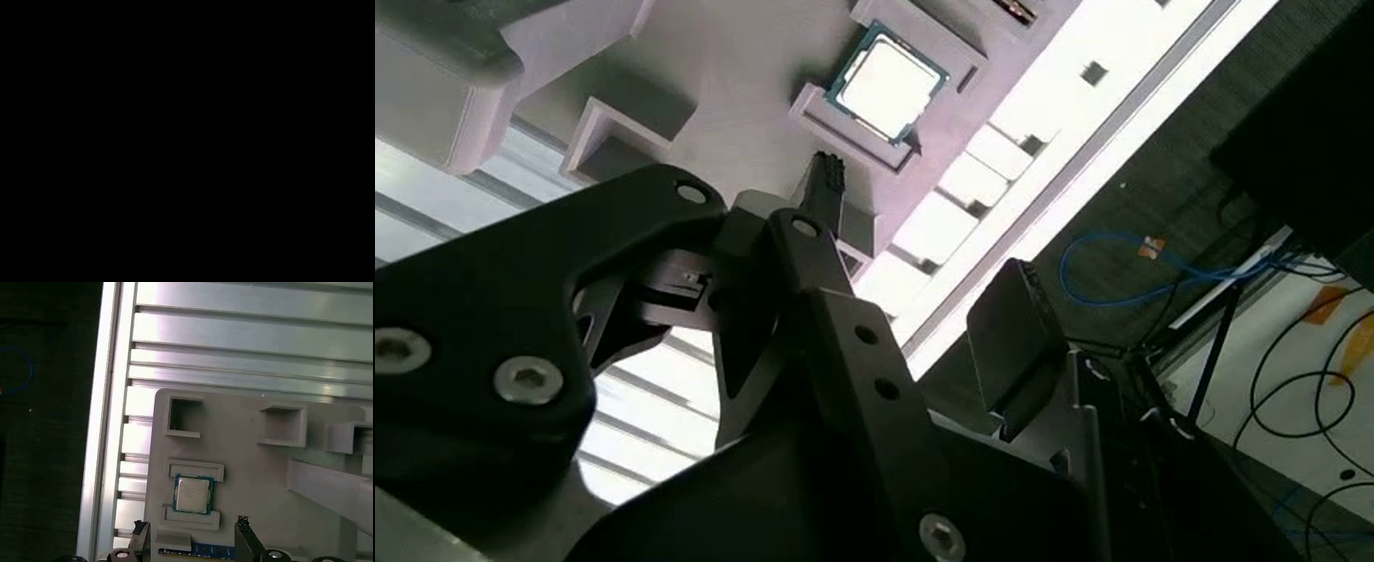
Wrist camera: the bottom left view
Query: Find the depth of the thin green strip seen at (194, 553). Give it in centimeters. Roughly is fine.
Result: 26
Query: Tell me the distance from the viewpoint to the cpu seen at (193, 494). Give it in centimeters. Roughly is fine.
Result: 27
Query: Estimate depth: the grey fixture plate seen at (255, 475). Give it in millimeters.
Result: 288
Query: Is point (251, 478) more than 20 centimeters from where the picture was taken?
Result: Yep
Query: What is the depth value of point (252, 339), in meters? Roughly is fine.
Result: 0.30
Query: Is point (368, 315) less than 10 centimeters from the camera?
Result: Nope
